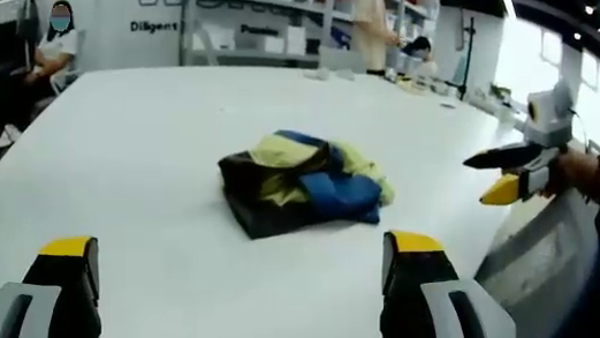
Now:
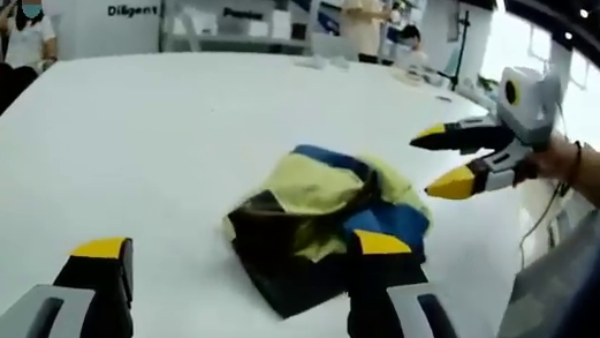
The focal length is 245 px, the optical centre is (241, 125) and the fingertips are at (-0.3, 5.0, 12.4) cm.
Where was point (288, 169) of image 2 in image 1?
[267, 142]
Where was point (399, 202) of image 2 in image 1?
[357, 173]
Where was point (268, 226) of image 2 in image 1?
[242, 169]
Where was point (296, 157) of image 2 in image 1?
[275, 136]
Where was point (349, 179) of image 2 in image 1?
[311, 151]
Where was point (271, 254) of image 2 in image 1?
[247, 194]
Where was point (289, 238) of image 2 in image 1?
[260, 183]
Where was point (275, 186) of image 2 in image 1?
[254, 150]
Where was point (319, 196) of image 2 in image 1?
[284, 159]
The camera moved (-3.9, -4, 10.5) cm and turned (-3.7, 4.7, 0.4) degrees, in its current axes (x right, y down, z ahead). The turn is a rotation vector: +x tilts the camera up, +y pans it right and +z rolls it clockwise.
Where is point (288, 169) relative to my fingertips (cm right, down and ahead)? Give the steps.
Same point in image 1: (267, 142)
Lens distortion: small
With the camera's turn undone = (267, 142) rotated by (3.7, -4.7, -0.4) degrees = (247, 126)
Shift in y = 126 - 169 = -43 px
Pixels from centre = 126 - 125 = 1 px
Depth = (focal length * move down - pixels from centre * move ahead) / shift = (245 * (-4) - 1 * 10.5) / (-43) = (-980 - 10.5) / (-43) = -990.5 / (-43) = 23.0 cm
Right of the camera = (x - centre x) * depth / focal length = (288 - 241) * 23.0 / 245 = 4.4 cm
Down from the camera = (y - centre y) * depth / focal length = (169 - 125) * 23.0 / 245 = 4.1 cm
From the fingertips = (right, down, depth) - fingertips = (4.4, 4.1, 23.0) - (-0.3, 5.0, 12.4) = (4.7, -0.9, 10.6) cm
Between the fingers? no
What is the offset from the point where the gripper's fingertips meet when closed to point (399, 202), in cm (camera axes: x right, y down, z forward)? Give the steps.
Same point in image 1: (357, 173)
Lens distortion: too large to triangulate
Depth ~ 22.4 cm
Right of the camera ~ 17.7 cm
Down from the camera ~ 8.7 cm
From the fingertips = (right, down, depth) - fingertips = (17.7, 8.7, 22.4) - (-0.3, 5.0, 12.4) = (18.0, 3.7, 10.0) cm
Between the fingers? no
